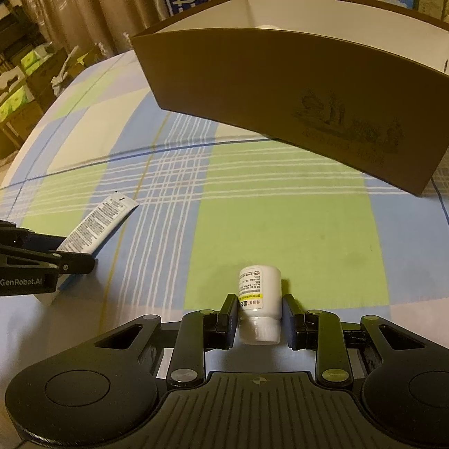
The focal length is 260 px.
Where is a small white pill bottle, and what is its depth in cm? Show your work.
Location: (259, 281)
Endpoints: (259, 344), (260, 265)
Size in the image = sqrt((260 - 259)**2 + (344 - 265)**2) = 79 px
Physical size ~ 4.4 cm
Depth = focal length * physical size / size in the image = 260 * 4.4 / 79 = 14.5 cm
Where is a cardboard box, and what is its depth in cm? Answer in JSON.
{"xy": [351, 83], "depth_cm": 15.1}
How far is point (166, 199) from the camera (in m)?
0.233
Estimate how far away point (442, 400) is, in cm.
4.0
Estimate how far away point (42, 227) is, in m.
0.244
